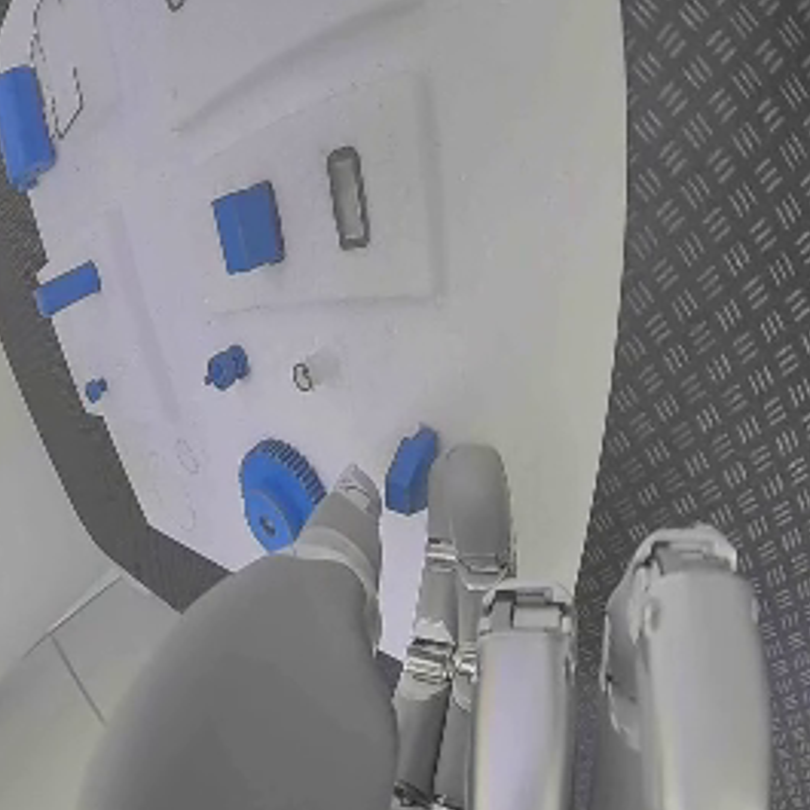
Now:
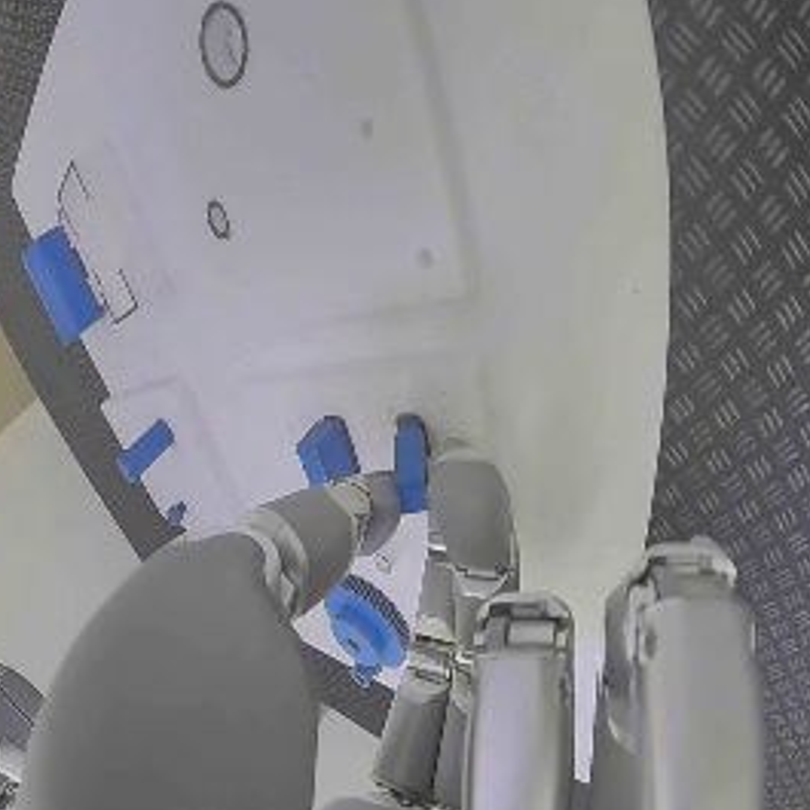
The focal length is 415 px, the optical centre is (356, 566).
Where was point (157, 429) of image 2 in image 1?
[84, 270]
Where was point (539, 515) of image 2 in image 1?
[493, 278]
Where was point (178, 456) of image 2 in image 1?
[103, 312]
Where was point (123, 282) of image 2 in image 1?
[75, 84]
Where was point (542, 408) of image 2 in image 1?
[496, 123]
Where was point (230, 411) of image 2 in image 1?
[159, 232]
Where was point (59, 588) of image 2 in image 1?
out of view
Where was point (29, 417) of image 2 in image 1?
out of view
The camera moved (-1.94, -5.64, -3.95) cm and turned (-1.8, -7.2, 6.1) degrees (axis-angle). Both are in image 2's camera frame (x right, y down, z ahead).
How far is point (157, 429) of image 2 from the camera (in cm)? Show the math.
Same point in image 1: (84, 270)
Lens distortion: too large to triangulate
Depth by eye ≈ 23.7 cm
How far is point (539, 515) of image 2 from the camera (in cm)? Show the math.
Same point in image 1: (493, 278)
Lens distortion: too large to triangulate
Depth by eye ≈ 13.2 cm
